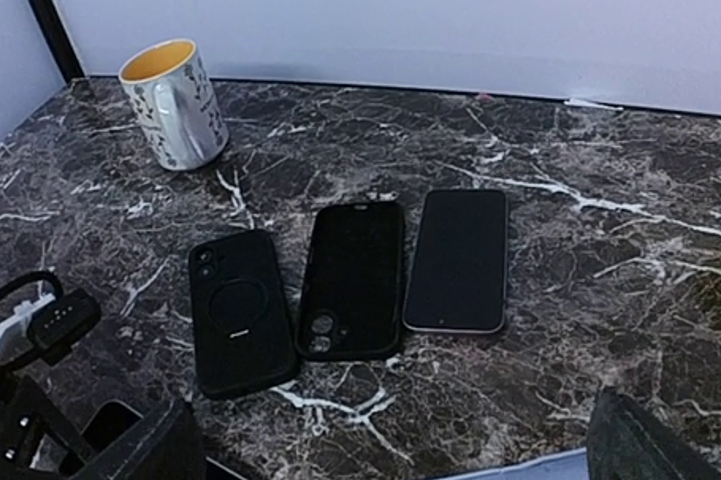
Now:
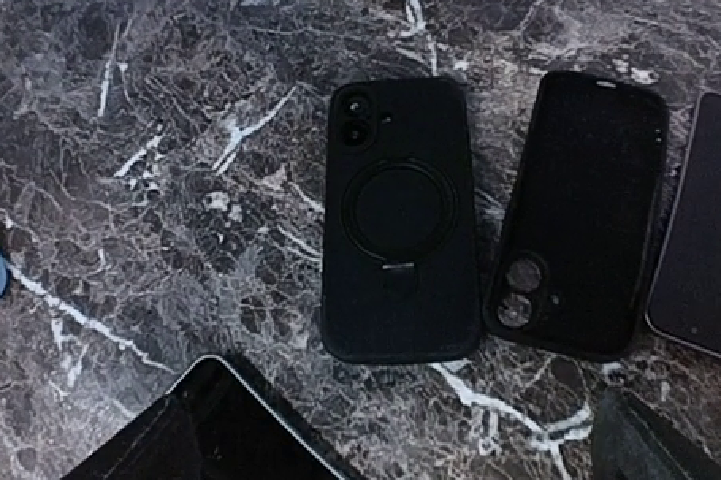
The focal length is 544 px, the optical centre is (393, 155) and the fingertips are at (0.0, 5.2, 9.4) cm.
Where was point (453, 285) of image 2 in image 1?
[275, 336]
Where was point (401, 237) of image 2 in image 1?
[240, 319]
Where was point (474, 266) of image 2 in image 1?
[286, 323]
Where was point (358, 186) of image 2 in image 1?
[210, 298]
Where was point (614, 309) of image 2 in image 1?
[382, 325]
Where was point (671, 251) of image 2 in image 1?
[414, 284]
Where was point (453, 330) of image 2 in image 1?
[278, 358]
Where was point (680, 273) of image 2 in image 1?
[424, 294]
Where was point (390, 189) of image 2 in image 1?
[229, 295]
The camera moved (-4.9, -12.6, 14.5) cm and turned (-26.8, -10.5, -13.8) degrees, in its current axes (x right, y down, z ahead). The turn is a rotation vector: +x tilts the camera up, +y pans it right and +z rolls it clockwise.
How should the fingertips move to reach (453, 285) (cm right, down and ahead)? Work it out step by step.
Same point in image 1: (275, 336)
Lens distortion: small
Corrected for the turn = (275, 336) rotated by (26.8, 10.5, 13.8) degrees = (372, 56)
Shift in y = 56 − 285 = -229 px
Pixels from centre = 56 − 155 = -99 px
Depth = (focal length × move down − pixels from centre × move ahead) / shift = (544 × (-12.6) − (-99) × 14.5) / (-229) = (-6854.4 − (-1435.5)) / (-229) = -5418.9 / (-229) = 23.7 cm
Right of the camera ≈ 2.7 cm
Down from the camera ≈ 5.8 cm
Offset = (right, down, depth) − fingertips = (2.7, 5.8, 23.7) − (0.0, 5.2, 9.4) = (2.7, 0.6, 14.3) cm
Would the fingertips close on that exact spot? no
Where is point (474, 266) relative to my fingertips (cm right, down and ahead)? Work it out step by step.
Same point in image 1: (286, 323)
Lens distortion: small
Corrected for the turn = (286, 323) rotated by (26.8, 10.5, 13.8) degrees = (384, 46)
Shift in y = 46 − 266 = -220 px
Pixels from centre = 46 − 155 = -109 px
Depth = (focal length × move down − pixels from centre × move ahead) / shift = (544 × (-12.6) − (-109) × 14.5) / (-220) = (-6854.4 − (-1580.5)) / (-220) = -5273.9 / (-220) = 24.0 cm
Right of the camera = (x − centre x) × depth / focal length = (474 − 393) × 24.0 / 544 = 3.6 cm
Down from the camera = (y − centre y) × depth / focal length = (266 − 155) × 24.0 / 544 = 4.9 cm
Offset = (right, down, depth) − fingertips = (3.6, 4.9, 24.0) − (0.0, 5.2, 9.4) = (3.6, -0.3, 14.6) cm
Would the fingertips close on that exact spot? no
